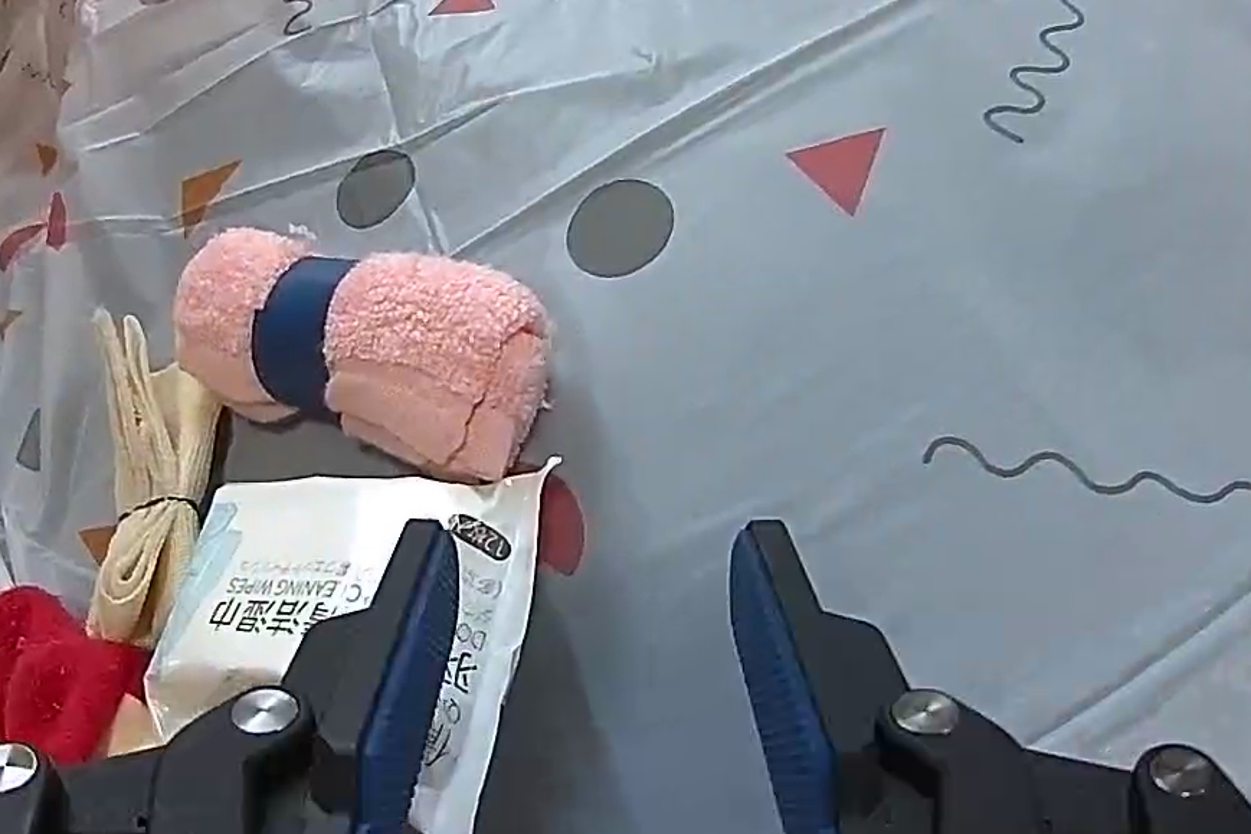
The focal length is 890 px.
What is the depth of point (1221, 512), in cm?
14.6
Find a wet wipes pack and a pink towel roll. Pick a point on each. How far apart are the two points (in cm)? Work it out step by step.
Wet wipes pack: at (288, 558), depth ≈ 18.7 cm
Pink towel roll: at (423, 356), depth ≈ 20.2 cm
Offset across the image ≈ 5.4 cm
Depth offset = 20.2 - 18.7 = 1.5 cm
Straight-line distance = √(offset across the image² + depth offset²) = √(5.4² + 1.5²) = 5.6 cm
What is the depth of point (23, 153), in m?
0.495
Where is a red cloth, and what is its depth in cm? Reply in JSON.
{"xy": [48, 687], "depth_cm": 20.0}
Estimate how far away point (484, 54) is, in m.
0.304
